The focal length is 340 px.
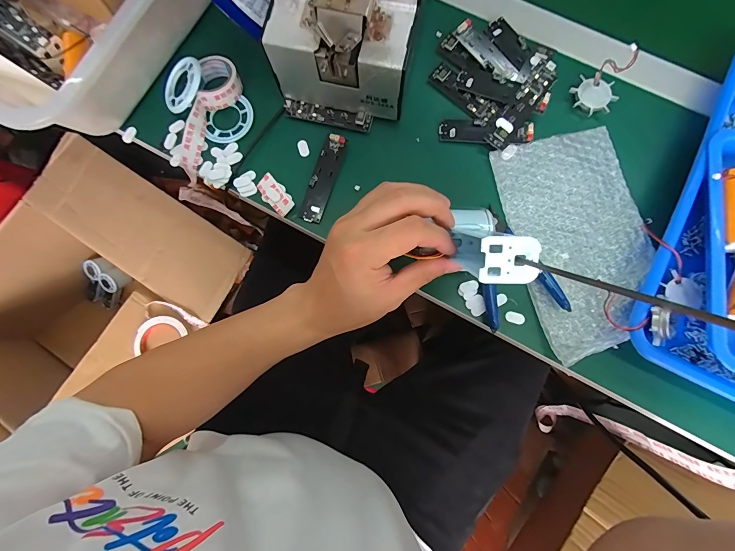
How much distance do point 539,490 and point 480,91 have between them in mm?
813

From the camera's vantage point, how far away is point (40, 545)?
0.634ft

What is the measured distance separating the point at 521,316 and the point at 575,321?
49mm

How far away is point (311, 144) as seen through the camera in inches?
14.07

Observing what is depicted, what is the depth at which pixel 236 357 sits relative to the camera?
30.8cm

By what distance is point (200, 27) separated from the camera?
1.234ft

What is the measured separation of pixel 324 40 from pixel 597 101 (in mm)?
277

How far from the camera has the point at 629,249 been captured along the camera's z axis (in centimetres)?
32.6

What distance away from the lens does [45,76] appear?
0.32m

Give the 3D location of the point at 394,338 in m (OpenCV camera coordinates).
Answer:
(0.070, 0.163, 0.887)

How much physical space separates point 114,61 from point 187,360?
10.61 inches

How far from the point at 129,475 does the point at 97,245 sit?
59.0 cm

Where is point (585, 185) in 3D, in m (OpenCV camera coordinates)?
(0.214, -0.088, 0.336)

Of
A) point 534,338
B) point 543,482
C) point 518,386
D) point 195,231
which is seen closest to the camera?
point 534,338

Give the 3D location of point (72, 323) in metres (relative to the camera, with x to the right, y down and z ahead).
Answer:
(-0.818, 0.132, 0.950)

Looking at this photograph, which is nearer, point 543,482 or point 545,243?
point 545,243

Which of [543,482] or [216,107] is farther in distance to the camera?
[543,482]

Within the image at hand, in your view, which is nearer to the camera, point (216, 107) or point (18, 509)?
point (18, 509)

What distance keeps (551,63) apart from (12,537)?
0.53m

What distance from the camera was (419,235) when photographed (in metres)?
0.24

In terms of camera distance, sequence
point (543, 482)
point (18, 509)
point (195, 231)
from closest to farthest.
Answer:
1. point (18, 509)
2. point (195, 231)
3. point (543, 482)

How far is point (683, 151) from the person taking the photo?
0.36 meters

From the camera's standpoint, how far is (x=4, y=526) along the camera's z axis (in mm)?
194
